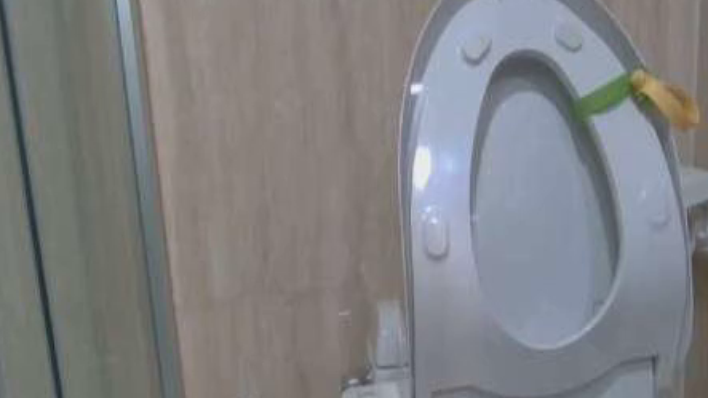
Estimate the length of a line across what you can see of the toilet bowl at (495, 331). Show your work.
Real span ~ 47.2 cm
Edge pixels: (371, 363), (691, 283)
Apparent span = sqrt((691 - 371)**2 + (363 - 283)**2) = 330 px
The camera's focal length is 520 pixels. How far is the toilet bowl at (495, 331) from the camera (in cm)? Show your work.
Distance from the camera = focal length * real span / apparent span = 520 * 47.2 / 330 = 74.4 cm
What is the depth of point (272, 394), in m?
1.046
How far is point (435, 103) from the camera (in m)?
0.700
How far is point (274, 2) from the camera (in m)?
0.952
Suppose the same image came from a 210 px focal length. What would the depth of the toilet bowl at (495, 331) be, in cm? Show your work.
Distance from the camera = focal length * real span / apparent span = 210 * 47.2 / 330 = 30.0 cm
